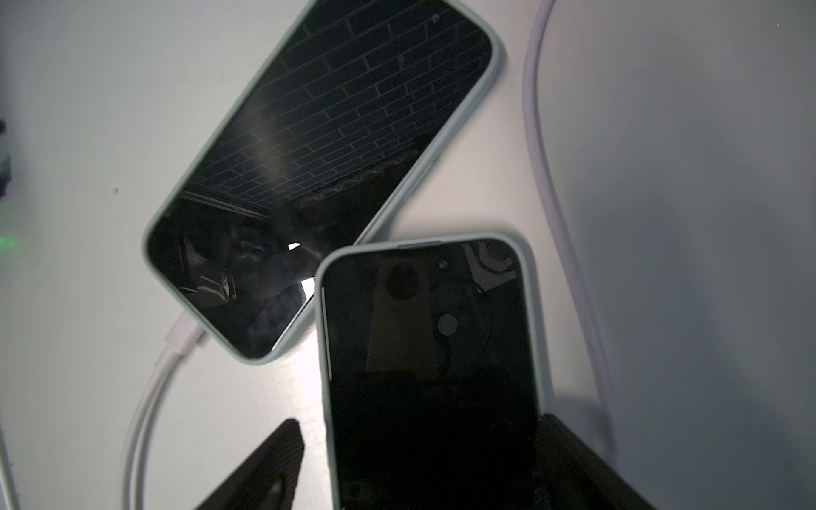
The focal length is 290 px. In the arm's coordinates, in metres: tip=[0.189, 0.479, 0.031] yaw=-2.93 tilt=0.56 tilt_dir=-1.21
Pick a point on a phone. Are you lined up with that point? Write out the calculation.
Phone: at (338, 128)
Where the gripper would land: (414, 419)
Error right in the picture ~ -0.031 m
Error up in the picture ~ 0.101 m
Picture right, in the arm's axes = (cos(yaw), sin(yaw)) = (cos(-2.93), sin(-2.93)) = (-0.978, -0.210)
Picture up, in the arm's axes = (-sin(yaw), cos(yaw)) = (0.210, -0.978)
Move = error right * picture right + error up * picture up = -0.031 * (-0.978, -0.210) + 0.101 * (0.210, -0.978) = (0.052, -0.092) m
New position = tip + move = (0.189, 0.479) + (0.052, -0.092) = (0.241, 0.387) m
Length of the move = sqrt(0.052**2 + (-0.092)**2) = 0.106 m
Lined up (within 0.02 m)? 0.106 >= 0.02, so no
